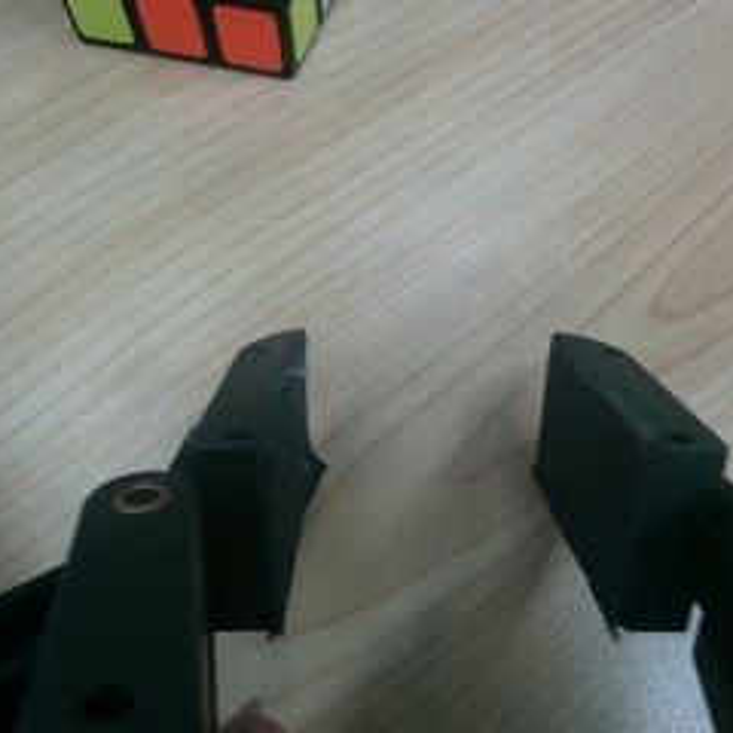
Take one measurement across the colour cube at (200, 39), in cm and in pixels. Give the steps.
Actual span ≈ 5.7 cm
Opposite edges: (80, 39), (313, 39)
Span in the image = 313 - 80 = 233 px
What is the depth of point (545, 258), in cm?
12.9
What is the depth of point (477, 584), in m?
0.101
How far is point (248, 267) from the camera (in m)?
0.129
